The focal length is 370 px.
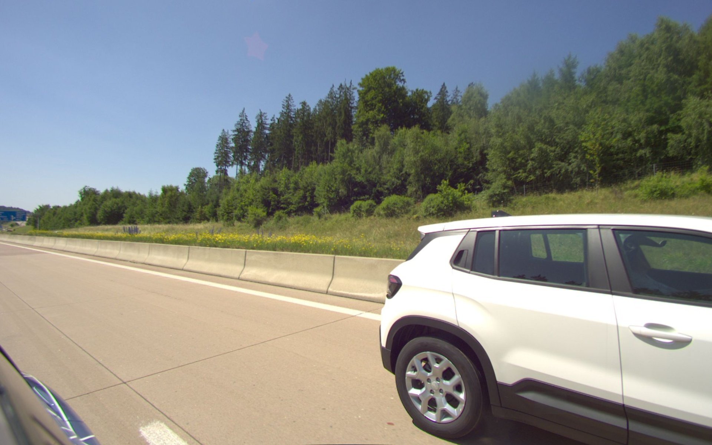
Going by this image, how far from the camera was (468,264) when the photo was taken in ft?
11.8

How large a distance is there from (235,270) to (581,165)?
33365mm

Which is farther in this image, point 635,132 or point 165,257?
point 635,132

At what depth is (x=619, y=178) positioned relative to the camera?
3445 centimetres

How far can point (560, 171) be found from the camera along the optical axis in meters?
34.2

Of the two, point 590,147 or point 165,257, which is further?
point 590,147

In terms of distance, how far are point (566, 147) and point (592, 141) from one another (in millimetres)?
2896

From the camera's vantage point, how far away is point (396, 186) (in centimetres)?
4753

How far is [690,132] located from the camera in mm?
29992

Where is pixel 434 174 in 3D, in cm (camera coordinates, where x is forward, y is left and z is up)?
(4399, -993, 545)

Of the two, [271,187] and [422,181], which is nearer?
[422,181]

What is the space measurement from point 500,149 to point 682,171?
50.6 feet

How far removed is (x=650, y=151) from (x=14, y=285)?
41.8m

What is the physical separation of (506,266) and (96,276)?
12.5m

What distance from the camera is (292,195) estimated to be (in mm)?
59323

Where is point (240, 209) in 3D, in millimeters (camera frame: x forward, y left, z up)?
(67004, 19979, 2035)

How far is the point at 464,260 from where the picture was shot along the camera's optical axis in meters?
3.51

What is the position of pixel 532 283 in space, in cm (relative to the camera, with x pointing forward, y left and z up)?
(263, -129, -43)

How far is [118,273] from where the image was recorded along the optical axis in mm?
11968

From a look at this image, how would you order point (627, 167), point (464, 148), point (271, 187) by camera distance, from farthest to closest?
point (271, 187), point (464, 148), point (627, 167)

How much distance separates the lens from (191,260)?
12430mm

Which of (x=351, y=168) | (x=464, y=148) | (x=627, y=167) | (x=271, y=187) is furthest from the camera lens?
(x=271, y=187)

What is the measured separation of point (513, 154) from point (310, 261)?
3425 centimetres
